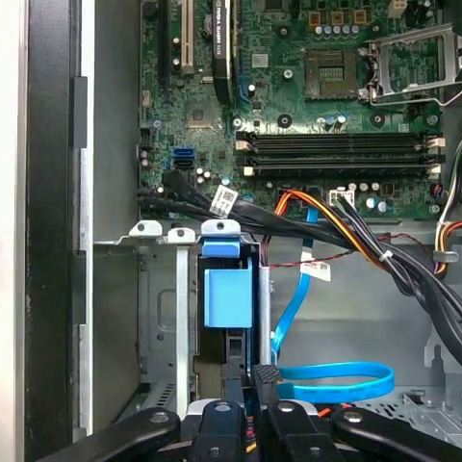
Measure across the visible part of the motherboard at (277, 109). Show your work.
True size ≈ 24.2 cm
Opposite edges: (140, 109), (439, 109)
Apparent size = 439 − 140 = 299 px
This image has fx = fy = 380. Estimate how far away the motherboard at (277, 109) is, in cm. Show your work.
Distance from the camera = focal length × true size / apparent size = 380 × 24.2 / 299 = 30.8 cm
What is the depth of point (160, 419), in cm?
10.5
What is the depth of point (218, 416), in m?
0.110
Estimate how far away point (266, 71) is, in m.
0.314
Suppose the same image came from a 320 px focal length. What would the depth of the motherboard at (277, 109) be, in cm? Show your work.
Distance from the camera = focal length × true size / apparent size = 320 × 24.2 / 299 = 25.9 cm
